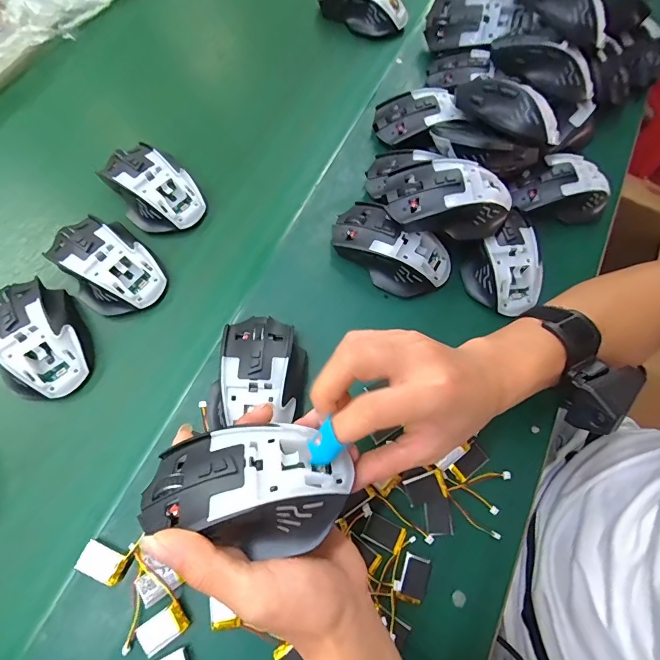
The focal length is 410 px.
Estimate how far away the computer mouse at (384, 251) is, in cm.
38.7
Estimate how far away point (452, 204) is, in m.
0.342
